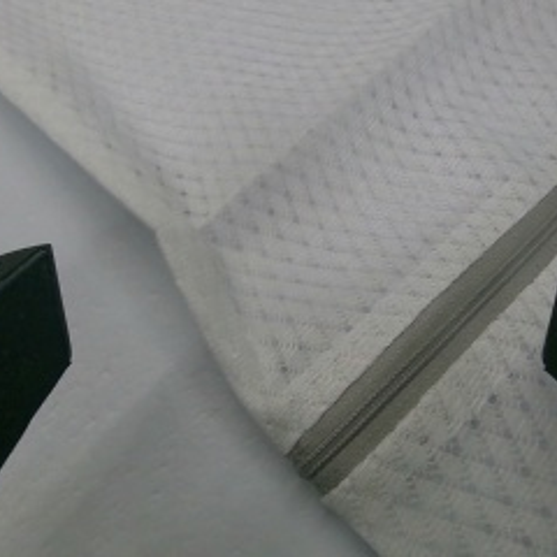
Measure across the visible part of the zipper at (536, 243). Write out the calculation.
Actual span: about 1.2 cm
Edge pixels: (516, 223), (551, 257)
Span in pixels = sqrt((551 - 516)^2 + (257 - 223)^2) = 49 px
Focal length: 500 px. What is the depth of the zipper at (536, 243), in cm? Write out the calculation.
Depth = focal length * actual span / span in pixels = 500 * 1.2 / 49 = 12.2 cm
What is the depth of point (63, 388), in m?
0.13
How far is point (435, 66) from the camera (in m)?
0.16
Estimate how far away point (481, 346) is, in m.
0.12
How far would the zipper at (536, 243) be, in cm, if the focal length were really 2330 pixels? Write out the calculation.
Depth = focal length * actual span / span in pixels = 2330 * 1.2 / 49 = 57.1 cm
